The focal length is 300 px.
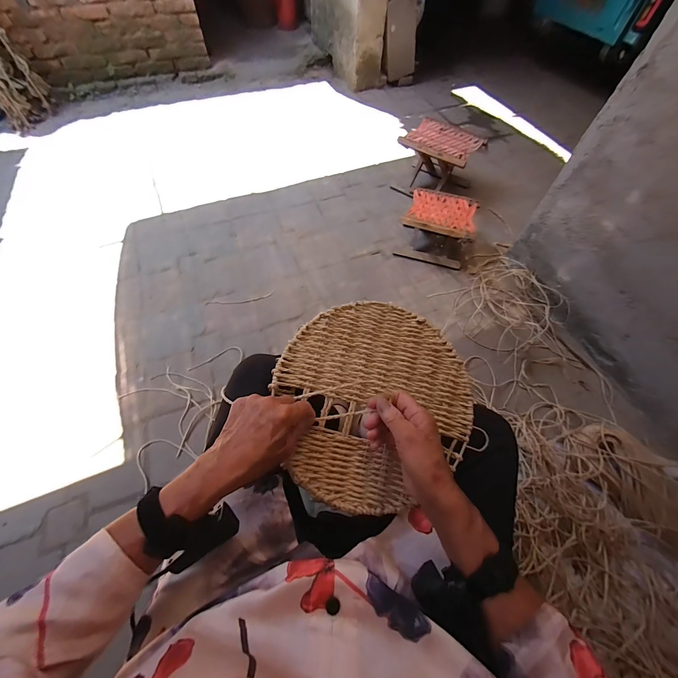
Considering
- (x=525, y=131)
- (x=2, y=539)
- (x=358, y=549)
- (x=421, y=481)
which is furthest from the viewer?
(x=525, y=131)

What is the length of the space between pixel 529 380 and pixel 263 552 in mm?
1006

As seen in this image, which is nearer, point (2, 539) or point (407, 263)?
point (2, 539)

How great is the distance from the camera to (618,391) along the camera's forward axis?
103.8 cm

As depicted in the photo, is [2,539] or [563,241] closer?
[2,539]

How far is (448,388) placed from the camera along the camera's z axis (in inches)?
17.04

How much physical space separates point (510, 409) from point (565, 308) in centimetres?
44.8

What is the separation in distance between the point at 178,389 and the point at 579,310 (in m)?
1.42

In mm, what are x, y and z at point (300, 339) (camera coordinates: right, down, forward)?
(-55, 0, 427)

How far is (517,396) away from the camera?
1000mm

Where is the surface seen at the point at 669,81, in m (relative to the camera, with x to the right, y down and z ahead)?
(0.758, -0.591, 0.683)

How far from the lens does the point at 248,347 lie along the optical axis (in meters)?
1.04

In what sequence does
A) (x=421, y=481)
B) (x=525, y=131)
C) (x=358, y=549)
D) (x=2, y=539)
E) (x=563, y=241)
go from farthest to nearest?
(x=525, y=131), (x=563, y=241), (x=2, y=539), (x=358, y=549), (x=421, y=481)

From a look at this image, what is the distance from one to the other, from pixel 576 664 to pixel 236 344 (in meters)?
1.00

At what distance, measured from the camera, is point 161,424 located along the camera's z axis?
0.89 m

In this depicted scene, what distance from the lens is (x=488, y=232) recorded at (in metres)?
1.42

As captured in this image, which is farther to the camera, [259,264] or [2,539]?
[259,264]

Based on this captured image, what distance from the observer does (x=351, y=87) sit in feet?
6.89

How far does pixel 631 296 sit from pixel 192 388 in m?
1.40

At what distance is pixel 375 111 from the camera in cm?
205.1

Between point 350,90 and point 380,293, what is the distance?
1.86 meters

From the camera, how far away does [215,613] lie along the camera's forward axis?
25.2 centimetres

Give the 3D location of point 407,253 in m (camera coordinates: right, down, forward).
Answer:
(0.303, -0.375, 1.307)
